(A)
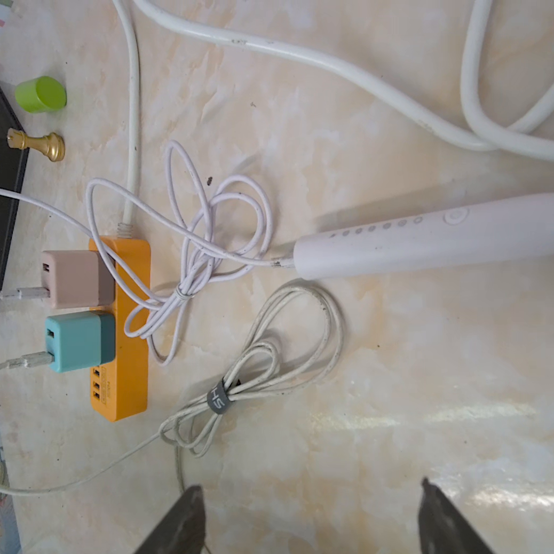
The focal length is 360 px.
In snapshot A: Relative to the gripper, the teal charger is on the left.
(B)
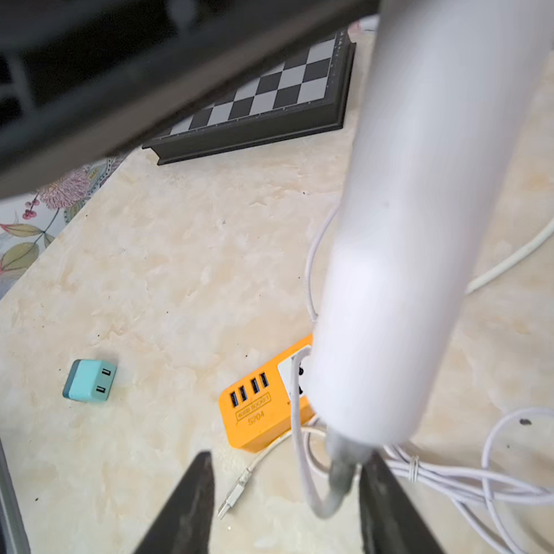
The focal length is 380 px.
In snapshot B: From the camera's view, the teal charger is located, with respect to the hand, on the left.
